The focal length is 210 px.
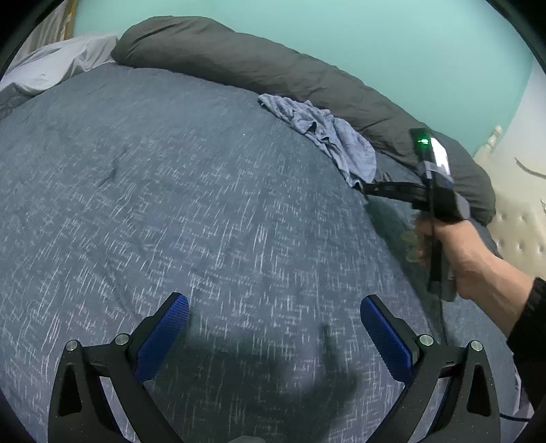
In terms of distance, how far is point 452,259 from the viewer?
0.589ft

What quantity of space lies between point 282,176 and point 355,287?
169 mm

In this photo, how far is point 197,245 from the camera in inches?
6.48

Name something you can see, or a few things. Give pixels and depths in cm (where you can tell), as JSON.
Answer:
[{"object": "cream tufted headboard", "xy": [519, 232]}, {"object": "bedspread", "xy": [171, 204], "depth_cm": 17.9}, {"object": "pale sheet", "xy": [51, 72]}]

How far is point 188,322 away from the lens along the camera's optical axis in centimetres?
12.4

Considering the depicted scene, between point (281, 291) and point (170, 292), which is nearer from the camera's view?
point (170, 292)

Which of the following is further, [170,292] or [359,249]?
[359,249]

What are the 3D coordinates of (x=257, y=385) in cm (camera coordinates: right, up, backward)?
(-1.1, -10.1, -11.3)

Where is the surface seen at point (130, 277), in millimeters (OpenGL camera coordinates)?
(-104, -32, -124)

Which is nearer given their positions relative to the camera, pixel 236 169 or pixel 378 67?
pixel 236 169

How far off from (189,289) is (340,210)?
0.22m

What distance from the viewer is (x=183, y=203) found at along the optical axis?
186 millimetres

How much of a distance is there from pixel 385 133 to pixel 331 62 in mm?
434

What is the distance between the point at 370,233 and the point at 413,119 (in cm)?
69.7

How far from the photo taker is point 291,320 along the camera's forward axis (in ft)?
0.51

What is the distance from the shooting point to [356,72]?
2.190 feet

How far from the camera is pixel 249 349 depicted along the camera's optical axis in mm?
128

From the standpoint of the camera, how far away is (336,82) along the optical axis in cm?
51.3
